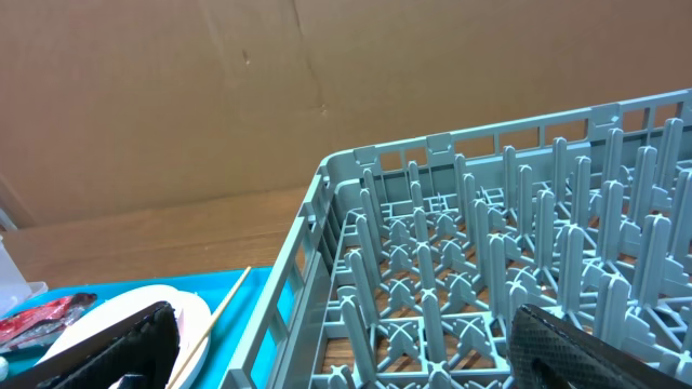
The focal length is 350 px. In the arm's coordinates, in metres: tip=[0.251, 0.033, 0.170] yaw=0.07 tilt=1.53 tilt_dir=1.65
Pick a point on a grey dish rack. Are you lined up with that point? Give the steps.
Grey dish rack: at (546, 225)
Spot straight below the gripper: below the image
Offset right in the image ≈ 0.151 m
Offset up in the image ≈ 0.190 m
Image right, in the arm's axes = (cos(yaw), sin(yaw)) = (cos(0.07), sin(0.07)) = (0.998, 0.070)
Image up, in the arm's axes = (-sin(yaw), cos(yaw)) = (-0.070, 0.998)
Move = offset right × image right + offset up × image up = 0.151 × (0.998, 0.070) + 0.190 × (-0.070, 0.998) = (0.137, 0.200) m
New position = tip + move = (0.251, 0.033) + (0.137, 0.200) = (0.388, 0.233) m
Distance to move = √(0.137² + 0.200²) = 0.242 m
Lined up (within 0.02 m)? 0.242 ≥ 0.02, so no
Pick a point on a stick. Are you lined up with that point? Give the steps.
Stick: at (243, 276)
Spot straight below the gripper: below the image
Offset right in the image ≈ -0.156 m
Offset up in the image ≈ 0.247 m
Image right, in the arm's axes = (cos(yaw), sin(yaw)) = (cos(0.07), sin(0.07)) = (0.998, 0.070)
Image up, in the arm's axes = (-sin(yaw), cos(yaw)) = (-0.070, 0.998)
Move = offset right × image right + offset up × image up = -0.156 × (0.998, 0.070) + 0.247 × (-0.070, 0.998) = (-0.173, 0.236) m
New position = tip + move = (0.251, 0.033) + (-0.173, 0.236) = (0.078, 0.269) m
Distance to move = √((-0.173)² + 0.236²) = 0.293 m
Lined up (within 0.02 m)? 0.293 ≥ 0.02, so no
